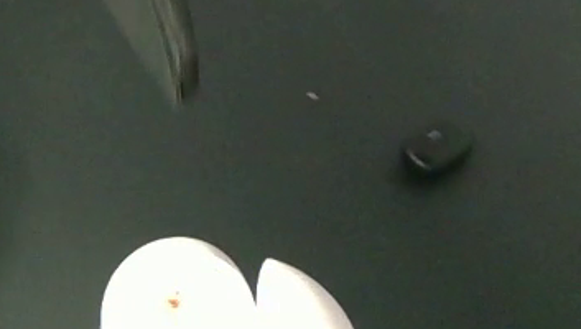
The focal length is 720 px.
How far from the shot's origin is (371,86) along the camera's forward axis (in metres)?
0.661

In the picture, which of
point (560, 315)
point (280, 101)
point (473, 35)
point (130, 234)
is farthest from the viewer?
point (473, 35)

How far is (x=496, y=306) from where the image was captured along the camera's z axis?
536 mm

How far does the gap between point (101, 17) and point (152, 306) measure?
64.6 cm

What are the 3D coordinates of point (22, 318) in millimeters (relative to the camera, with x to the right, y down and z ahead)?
(-192, 109, 529)

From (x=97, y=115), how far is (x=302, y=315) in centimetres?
56.2

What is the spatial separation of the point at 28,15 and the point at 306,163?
0.333 m

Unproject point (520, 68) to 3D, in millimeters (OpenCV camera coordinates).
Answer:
(223, -94, 678)

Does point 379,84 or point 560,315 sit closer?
point 560,315

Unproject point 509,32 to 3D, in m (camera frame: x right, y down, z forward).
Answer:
(0.222, -0.135, 0.707)

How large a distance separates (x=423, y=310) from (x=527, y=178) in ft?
0.509

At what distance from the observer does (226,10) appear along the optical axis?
0.722m

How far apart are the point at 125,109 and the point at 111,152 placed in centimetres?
4.7

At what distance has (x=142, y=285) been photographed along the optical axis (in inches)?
4.62

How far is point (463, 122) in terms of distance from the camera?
0.636 metres

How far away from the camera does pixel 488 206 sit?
0.585 metres

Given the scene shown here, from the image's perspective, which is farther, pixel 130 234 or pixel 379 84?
pixel 379 84

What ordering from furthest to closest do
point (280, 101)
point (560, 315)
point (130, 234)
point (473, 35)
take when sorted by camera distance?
point (473, 35), point (280, 101), point (130, 234), point (560, 315)

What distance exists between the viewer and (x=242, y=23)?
71.1 cm

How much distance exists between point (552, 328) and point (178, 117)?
1.149 ft

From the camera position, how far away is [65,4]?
726 mm

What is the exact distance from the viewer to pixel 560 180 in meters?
0.602
